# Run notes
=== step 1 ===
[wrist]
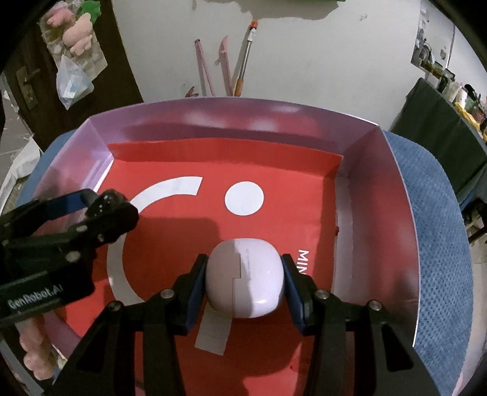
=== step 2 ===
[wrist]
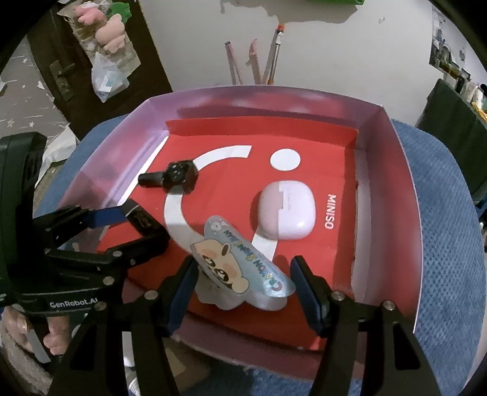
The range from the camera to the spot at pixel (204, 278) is 11.2 cm.
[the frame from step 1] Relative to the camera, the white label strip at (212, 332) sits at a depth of 10.4 cm.
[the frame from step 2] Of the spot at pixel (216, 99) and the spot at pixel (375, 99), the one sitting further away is the spot at pixel (375, 99).
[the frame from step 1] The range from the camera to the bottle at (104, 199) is 11.2 cm.
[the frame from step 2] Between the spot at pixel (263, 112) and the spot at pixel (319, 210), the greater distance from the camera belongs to the spot at pixel (263, 112).
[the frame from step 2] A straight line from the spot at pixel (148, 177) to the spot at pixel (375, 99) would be 124.0 cm long.
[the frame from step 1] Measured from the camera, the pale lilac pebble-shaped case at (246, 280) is 9.3 cm away.
